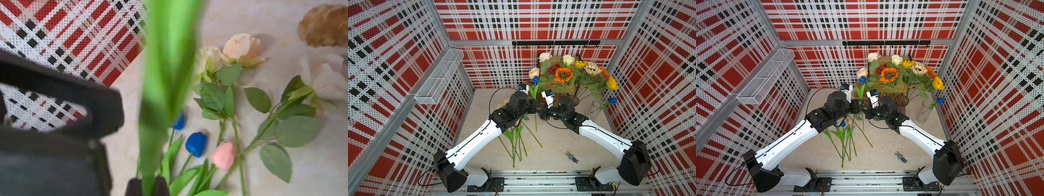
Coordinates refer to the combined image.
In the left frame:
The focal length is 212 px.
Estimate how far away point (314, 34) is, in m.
0.327
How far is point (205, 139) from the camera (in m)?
0.394
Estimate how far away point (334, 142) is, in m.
0.298
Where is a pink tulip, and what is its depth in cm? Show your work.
Pixel: (224, 155)
Endpoints: (217, 167), (233, 143)
Size in pixels = √((233 − 217)² + (167 − 143)²) = 29 px
Real size ≈ 4.5 cm
Depth = focal length × real size ÷ size in pixels = 212 × 4.5 ÷ 29 = 32.9 cm
